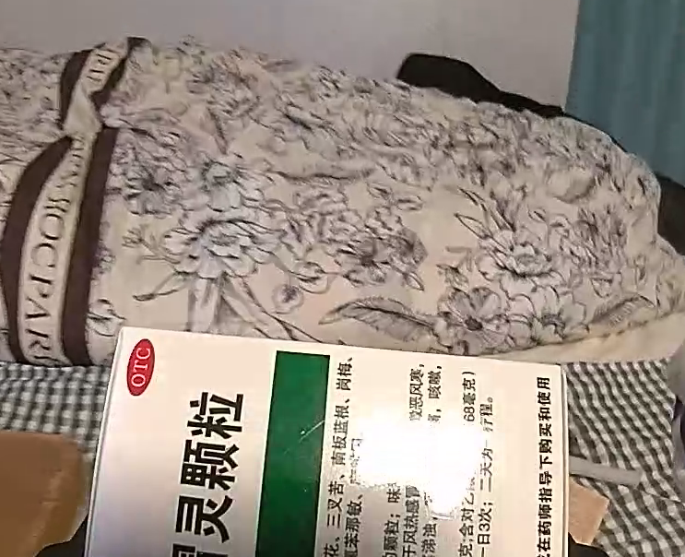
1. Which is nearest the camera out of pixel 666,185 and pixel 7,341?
pixel 7,341
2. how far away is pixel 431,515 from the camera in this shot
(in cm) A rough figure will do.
8
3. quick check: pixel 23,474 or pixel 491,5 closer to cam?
pixel 23,474
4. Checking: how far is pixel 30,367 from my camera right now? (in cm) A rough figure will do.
59
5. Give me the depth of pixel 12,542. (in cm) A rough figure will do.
33
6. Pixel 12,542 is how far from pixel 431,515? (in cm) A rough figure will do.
39
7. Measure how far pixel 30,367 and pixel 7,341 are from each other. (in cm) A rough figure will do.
4
